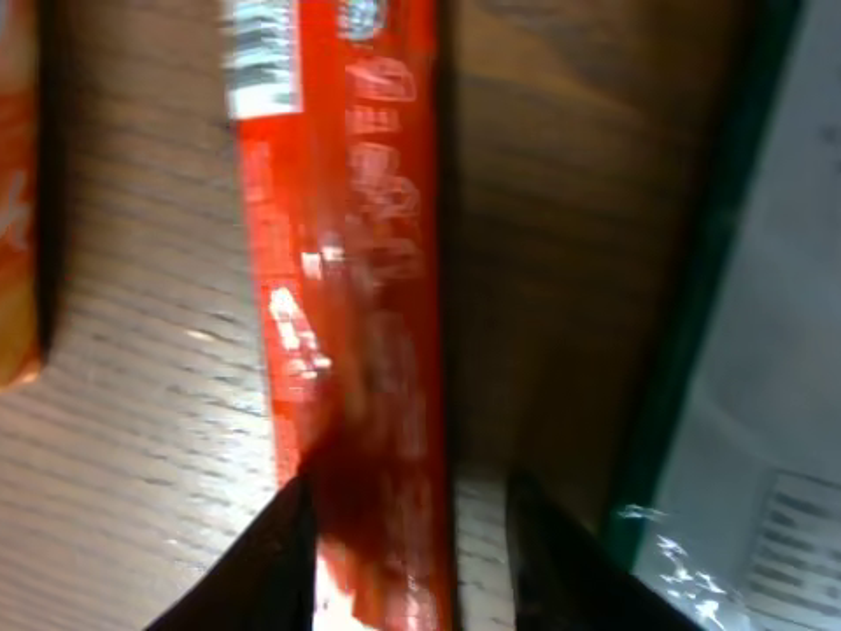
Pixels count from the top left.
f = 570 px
(1) Need the left-right offset of the red stick packet near (358,263) wrt the fingertips. Measure in millimetres. Roughly is fine.
Solution: 6 mm left
(2) How far does the arm still need to advance before the fingertips are even with the red stick packet near (358,263)? Measure in millimetres. Roughly is fine.
Solution: 10 mm
(3) For alignment with the red stick packet near (358,263), how much vertical motion in the tool frame does the gripper need? Measure in millimetres. Roughly is fine.
Solution: 42 mm up
